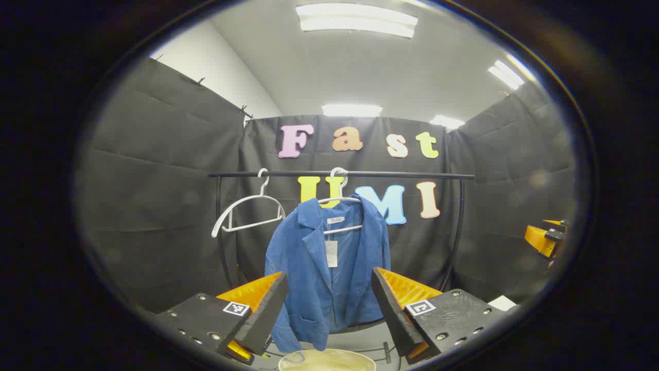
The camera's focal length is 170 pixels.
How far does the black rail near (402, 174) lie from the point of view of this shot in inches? 18.1 in
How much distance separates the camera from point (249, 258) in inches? 38.6 in
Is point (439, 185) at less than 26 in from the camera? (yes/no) no
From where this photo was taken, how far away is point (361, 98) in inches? 105.9 in
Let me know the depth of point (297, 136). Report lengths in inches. 51.1 in
